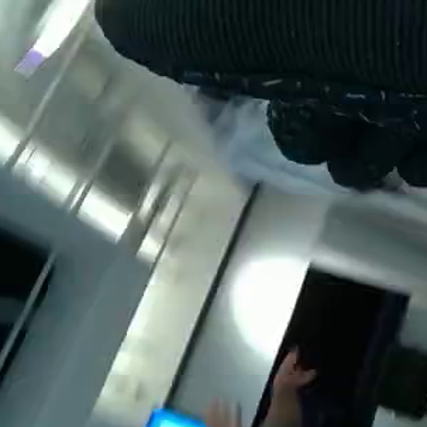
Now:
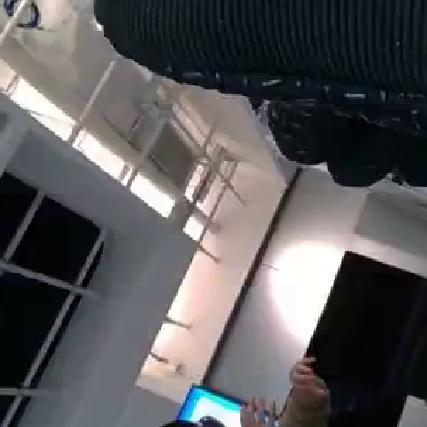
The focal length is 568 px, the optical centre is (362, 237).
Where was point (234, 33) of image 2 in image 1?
moved
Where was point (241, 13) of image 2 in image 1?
moved
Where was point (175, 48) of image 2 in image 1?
on the gripper
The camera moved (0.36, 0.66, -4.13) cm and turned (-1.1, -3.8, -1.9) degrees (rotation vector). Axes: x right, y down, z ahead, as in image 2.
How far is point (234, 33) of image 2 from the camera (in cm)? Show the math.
In image 1: it moved, so can't triangulate
Estimated depth ≈ 11.9 cm
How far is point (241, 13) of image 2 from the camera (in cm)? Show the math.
In image 1: it moved, so can't triangulate
Estimated depth ≈ 11.7 cm
